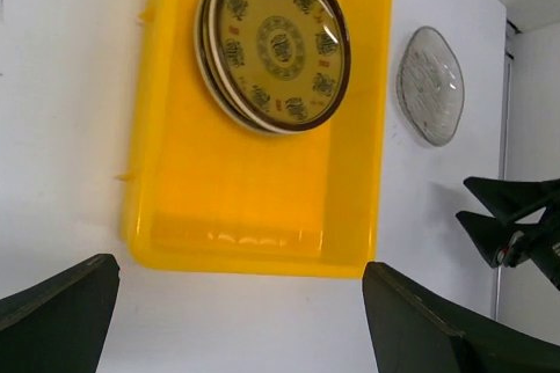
Estimate the straight-line distance from the gripper tips to the yellow bin at <224, 197>. Use cm. Leave out the unit.

25.6

What is the projected distance from the fingertips to the gold-patterned plate at <273, 21> along the approach direction (cm)? Leave out the unit.

29.7

You're trying to reach the gold-patterned plate at <273, 21>. Move left or right?

right

